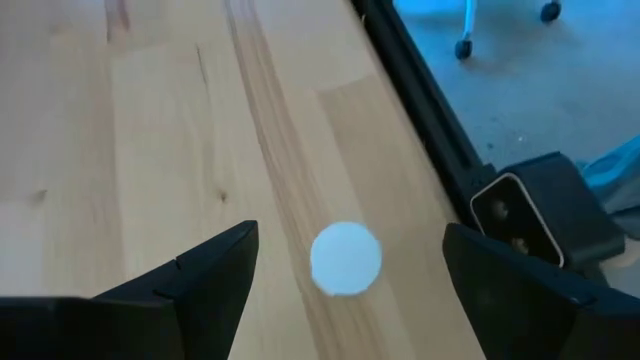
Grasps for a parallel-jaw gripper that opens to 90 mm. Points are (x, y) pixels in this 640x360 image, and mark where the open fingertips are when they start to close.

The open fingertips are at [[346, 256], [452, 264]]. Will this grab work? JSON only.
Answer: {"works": false, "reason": "finger_hits_object"}

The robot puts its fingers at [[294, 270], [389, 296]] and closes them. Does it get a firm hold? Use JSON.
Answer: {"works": true}

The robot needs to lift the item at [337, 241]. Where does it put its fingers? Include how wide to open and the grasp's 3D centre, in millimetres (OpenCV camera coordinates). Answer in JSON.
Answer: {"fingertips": [[292, 270], [398, 265]], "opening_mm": 48, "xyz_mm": [10, 38, 145]}

